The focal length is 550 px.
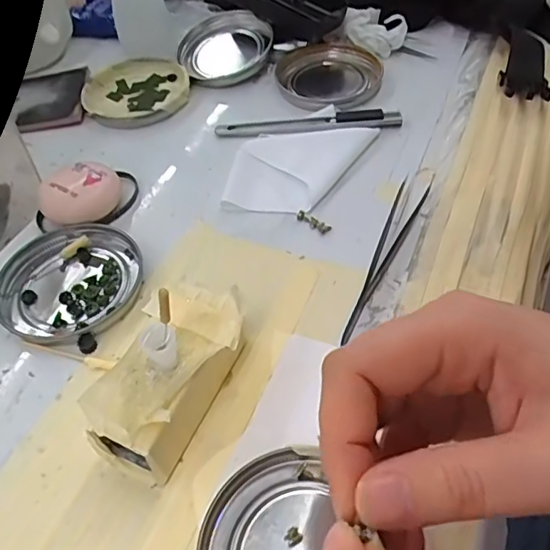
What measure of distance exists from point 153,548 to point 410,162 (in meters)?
0.263

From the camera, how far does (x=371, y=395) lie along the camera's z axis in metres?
0.154

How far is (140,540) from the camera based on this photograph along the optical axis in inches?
8.64

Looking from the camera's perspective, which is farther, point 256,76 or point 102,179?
point 256,76

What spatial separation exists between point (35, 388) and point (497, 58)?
15.13 inches

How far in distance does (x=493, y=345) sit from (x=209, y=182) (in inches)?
9.46

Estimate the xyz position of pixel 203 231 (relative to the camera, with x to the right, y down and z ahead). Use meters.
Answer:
(-0.043, -0.026, 0.328)

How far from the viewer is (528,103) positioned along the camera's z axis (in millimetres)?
358

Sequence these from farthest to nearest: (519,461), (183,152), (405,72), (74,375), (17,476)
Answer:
(405,72), (183,152), (74,375), (17,476), (519,461)

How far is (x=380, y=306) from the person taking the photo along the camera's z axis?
0.924 feet

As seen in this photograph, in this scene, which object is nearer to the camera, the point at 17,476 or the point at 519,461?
the point at 519,461

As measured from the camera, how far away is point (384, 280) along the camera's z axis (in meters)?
0.291

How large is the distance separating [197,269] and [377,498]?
188mm

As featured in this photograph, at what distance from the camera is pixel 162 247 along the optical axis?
32.1 cm

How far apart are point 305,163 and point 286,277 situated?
0.088 m

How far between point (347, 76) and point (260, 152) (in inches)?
4.87

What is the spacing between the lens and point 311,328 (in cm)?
27.6

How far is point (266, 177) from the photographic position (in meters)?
0.348

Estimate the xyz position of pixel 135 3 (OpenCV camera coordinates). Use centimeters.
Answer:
(-11.1, -21.5, 43.4)

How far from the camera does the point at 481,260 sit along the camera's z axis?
0.292m

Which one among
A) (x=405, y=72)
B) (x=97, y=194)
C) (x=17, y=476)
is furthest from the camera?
(x=405, y=72)

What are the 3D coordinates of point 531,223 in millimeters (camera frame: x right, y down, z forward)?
(144, -29, 308)

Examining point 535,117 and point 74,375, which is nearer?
point 74,375
